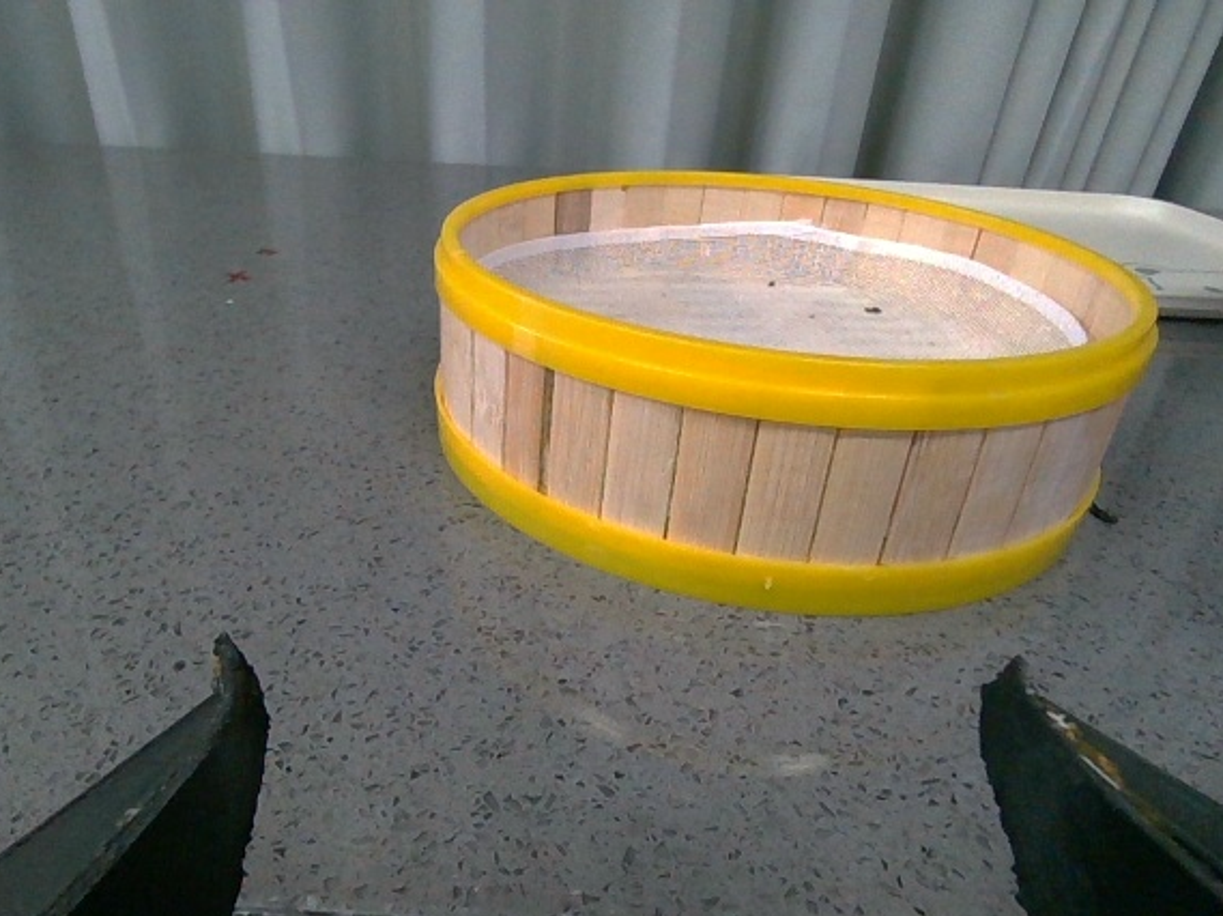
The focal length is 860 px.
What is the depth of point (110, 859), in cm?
6.8
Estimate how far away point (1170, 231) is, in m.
0.64
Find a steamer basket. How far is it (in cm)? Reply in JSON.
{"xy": [770, 474], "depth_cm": 20.4}
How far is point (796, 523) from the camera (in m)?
0.21
